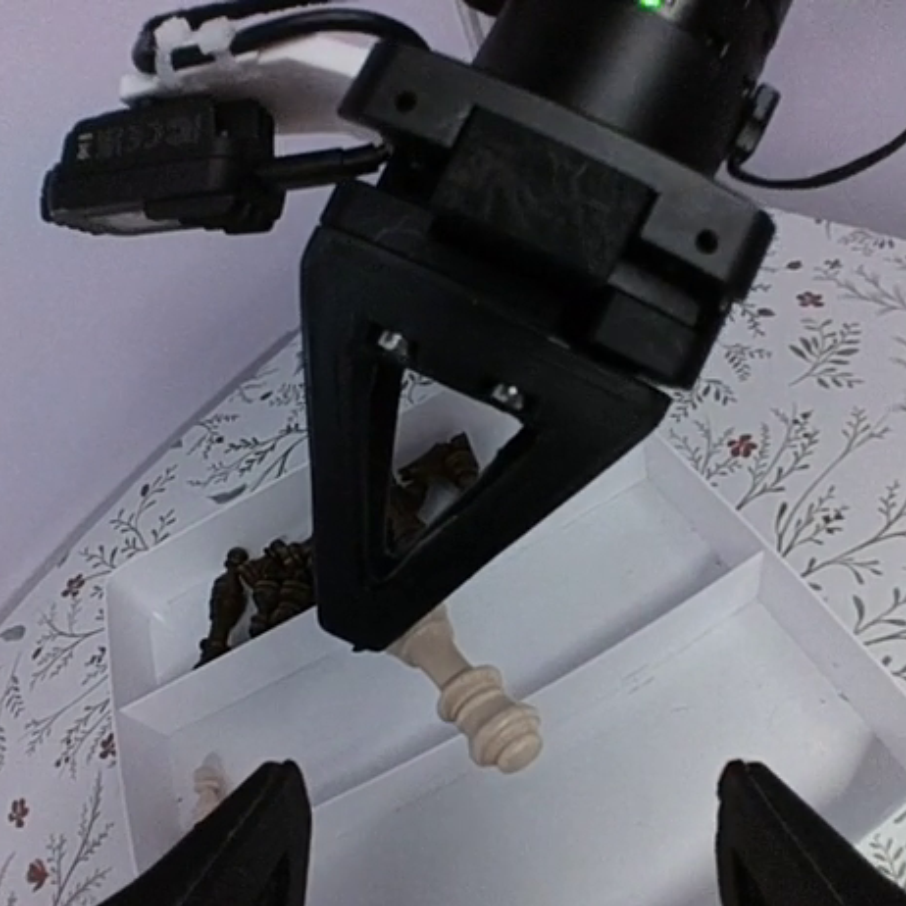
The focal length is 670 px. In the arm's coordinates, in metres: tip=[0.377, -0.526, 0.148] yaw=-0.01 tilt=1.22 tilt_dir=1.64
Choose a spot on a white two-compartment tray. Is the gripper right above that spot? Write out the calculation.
White two-compartment tray: pixel (669, 648)
Spot straight below the gripper: (600, 895)
Error right in the picture ≈ 0.032 m
Error up in the picture ≈ 0.088 m
Picture right, in the arm's axes = (cos(yaw), sin(yaw)) = (cos(-0.01), sin(-0.01)) = (1.000, -0.010)
Picture up, in the arm's axes = (-sin(yaw), cos(yaw)) = (0.010, 1.000)
Move = error right · picture right + error up · picture up = 0.032 · (1.000, -0.010) + 0.088 · (0.010, 1.000) = (0.033, 0.088) m
Target = tip + move = (0.377, -0.526) + (0.033, 0.088) = (0.410, -0.438) m
Distance to move = √(0.033² + 0.088²) = 0.094 m
Lined up (within 0.02 m)? 0.094 ≥ 0.02, so no
